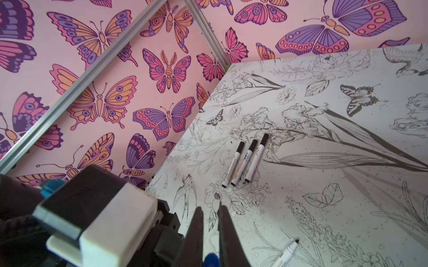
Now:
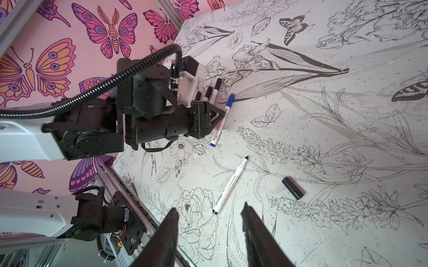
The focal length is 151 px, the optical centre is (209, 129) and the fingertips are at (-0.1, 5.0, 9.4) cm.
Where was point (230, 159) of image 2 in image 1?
[275, 234]
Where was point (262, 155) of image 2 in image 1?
[317, 244]
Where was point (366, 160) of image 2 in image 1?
out of view
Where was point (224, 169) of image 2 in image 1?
[267, 244]
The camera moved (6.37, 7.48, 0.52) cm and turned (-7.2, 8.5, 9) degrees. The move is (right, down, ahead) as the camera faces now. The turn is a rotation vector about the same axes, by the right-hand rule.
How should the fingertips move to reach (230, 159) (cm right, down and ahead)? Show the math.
Match in image 1: (275, 234)
Lens distortion: small, but non-square pixels can throw off triangulation
Estimated depth ≈ 33.5 cm
Right of the camera ≈ 4.6 cm
Down from the camera ≈ 6.1 cm
Offset = (right, down, depth) - fingertips = (4.6, 6.1, 33.5) - (-0.1, 5.0, 9.4) = (4.7, 1.1, 24.1) cm
Between the fingers? no
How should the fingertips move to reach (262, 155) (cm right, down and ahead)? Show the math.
Match in image 1: (317, 244)
Lens distortion: small, but non-square pixels can throw off triangulation
Estimated depth ≈ 30.1 cm
Right of the camera ≈ 10.4 cm
Down from the camera ≈ 4.7 cm
Offset = (right, down, depth) - fingertips = (10.4, 4.7, 30.1) - (-0.1, 5.0, 9.4) = (10.5, -0.3, 20.7) cm
Between the fingers? no
